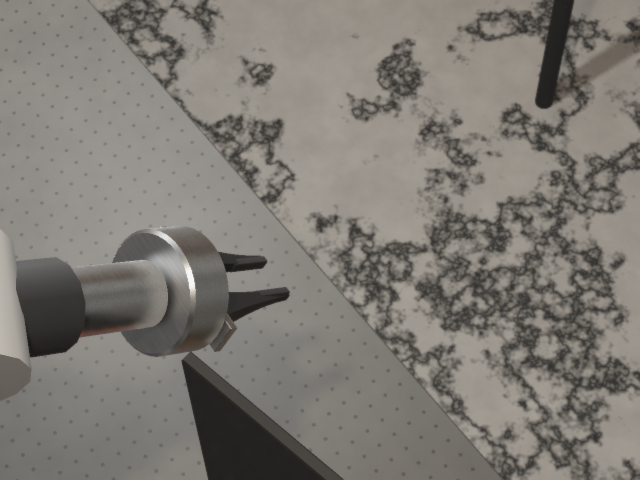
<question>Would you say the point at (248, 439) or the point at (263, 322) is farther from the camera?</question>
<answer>point at (263, 322)</answer>
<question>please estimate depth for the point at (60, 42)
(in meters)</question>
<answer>1.61</answer>
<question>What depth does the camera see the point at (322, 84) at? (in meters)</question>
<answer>2.54</answer>
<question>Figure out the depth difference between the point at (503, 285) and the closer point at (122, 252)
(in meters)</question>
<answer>1.34</answer>
